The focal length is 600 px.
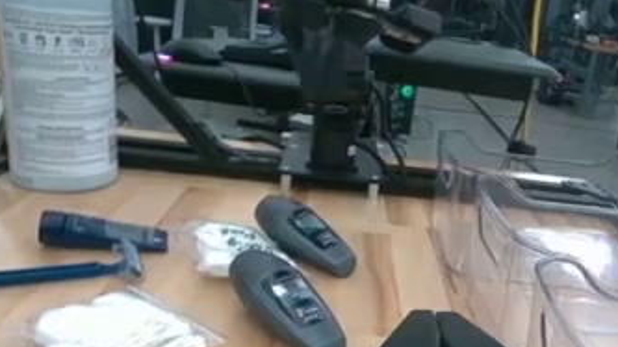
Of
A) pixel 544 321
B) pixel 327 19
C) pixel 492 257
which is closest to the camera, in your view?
pixel 544 321

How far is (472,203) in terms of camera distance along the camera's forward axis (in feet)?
1.630

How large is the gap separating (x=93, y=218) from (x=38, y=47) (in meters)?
0.182

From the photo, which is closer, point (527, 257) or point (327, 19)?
point (527, 257)

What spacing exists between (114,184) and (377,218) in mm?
296

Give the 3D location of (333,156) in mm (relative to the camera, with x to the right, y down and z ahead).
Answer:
(33, -19, 749)

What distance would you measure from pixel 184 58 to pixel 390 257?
0.742 m

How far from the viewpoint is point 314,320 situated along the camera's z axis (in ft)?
1.322

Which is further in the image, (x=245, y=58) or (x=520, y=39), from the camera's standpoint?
(x=520, y=39)

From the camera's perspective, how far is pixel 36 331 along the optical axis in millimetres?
378

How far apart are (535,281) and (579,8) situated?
5.807 metres

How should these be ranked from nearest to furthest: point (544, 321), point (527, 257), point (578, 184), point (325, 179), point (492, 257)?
point (544, 321) → point (527, 257) → point (492, 257) → point (325, 179) → point (578, 184)

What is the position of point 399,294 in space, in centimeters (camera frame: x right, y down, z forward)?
(7.8, 10.3, 50.2)

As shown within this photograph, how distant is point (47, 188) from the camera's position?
0.662 meters

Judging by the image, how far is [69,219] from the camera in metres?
0.542

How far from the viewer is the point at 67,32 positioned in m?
0.621

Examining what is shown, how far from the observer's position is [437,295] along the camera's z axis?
0.502m

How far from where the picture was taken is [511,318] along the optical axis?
0.387 metres

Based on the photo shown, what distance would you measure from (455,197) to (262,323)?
22.8 centimetres

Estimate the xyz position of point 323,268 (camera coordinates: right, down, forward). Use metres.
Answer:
(0.015, 0.083, 0.524)

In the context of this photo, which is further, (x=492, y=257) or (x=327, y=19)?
(x=327, y=19)

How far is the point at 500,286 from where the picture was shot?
414 mm

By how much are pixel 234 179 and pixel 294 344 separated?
38.7 cm
